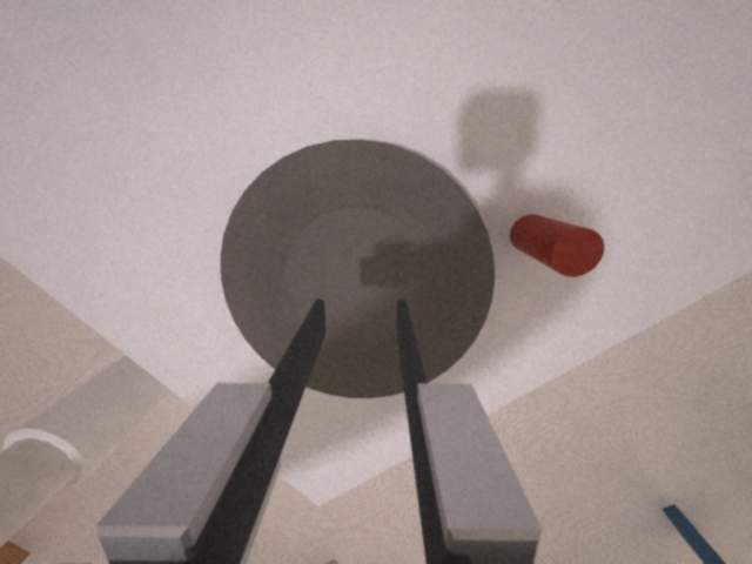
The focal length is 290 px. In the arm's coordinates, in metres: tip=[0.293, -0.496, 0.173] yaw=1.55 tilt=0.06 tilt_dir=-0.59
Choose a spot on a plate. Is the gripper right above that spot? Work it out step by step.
Plate: pixel (357, 261)
Where the gripper would land: (369, 273)
Gap right in the image ~ -0.010 m
Gap up in the image ~ 0.010 m
Image right, in the arm's axes = (cos(yaw), sin(yaw)) = (cos(1.55), sin(1.55)) = (0.021, 1.000)
Image up, in the arm's axes = (-sin(yaw), cos(yaw)) = (-1.000, 0.021)
Move = gap right * image right + gap up * image up = -0.010 * (0.021, 1.000) + 0.010 * (-1.000, 0.021) = (-0.010, -0.010) m
New position = tip + move = (0.293, -0.496) + (-0.010, -0.010) = (0.283, -0.506) m
Distance to move = sqrt((-0.010)**2 + (-0.010)**2) = 0.014 m
Lined up (within 0.02 m)? 0.014 < 0.02, so yes
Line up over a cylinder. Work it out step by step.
Cylinder: pixel (558, 244)
Where the gripper would land: (369, 273)
Gap right in the image ~ 0.114 m
Gap up in the image ~ 0.039 m
Image right, in the arm's axes = (cos(yaw), sin(yaw)) = (cos(1.55), sin(1.55)) = (0.021, 1.000)
Image up, in the arm's axes = (-sin(yaw), cos(yaw)) = (-1.000, 0.021)
Move = gap right * image right + gap up * image up = 0.114 * (0.021, 1.000) + 0.039 * (-1.000, 0.021) = (-0.037, 0.115) m
New position = tip + move = (0.293, -0.496) + (-0.037, 0.115) = (0.256, -0.381) m
Distance to move = sqrt((-0.037)**2 + 0.115**2) = 0.121 m
Lined up already (within 0.02 m)? 0.121 >= 0.02, so no
